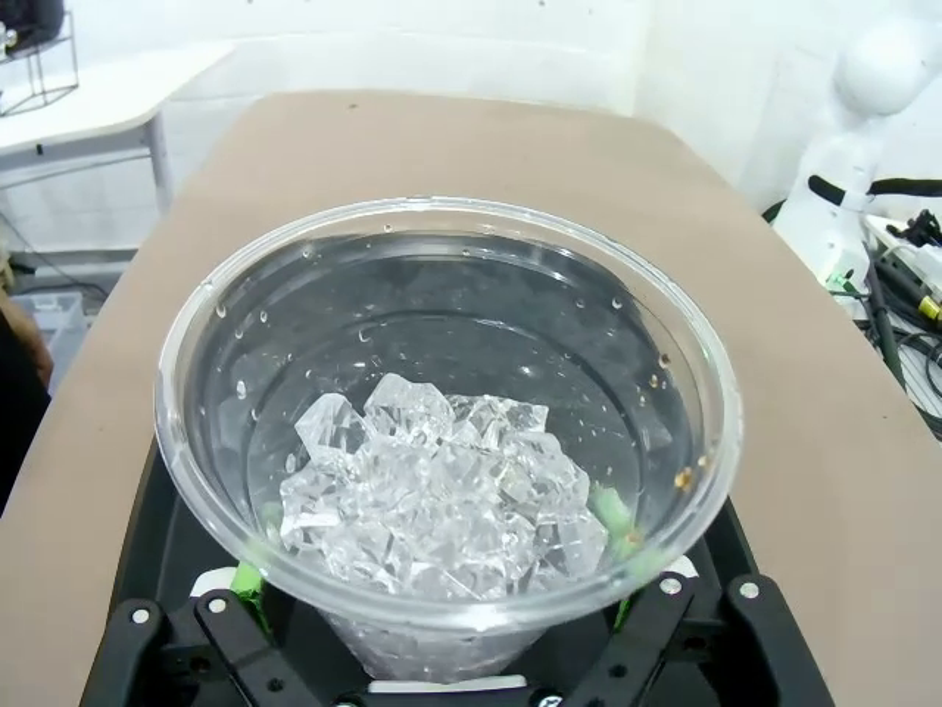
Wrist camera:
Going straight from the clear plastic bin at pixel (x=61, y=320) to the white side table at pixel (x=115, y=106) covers 40.3 inches.
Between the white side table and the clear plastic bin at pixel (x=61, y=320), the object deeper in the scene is the clear plastic bin.
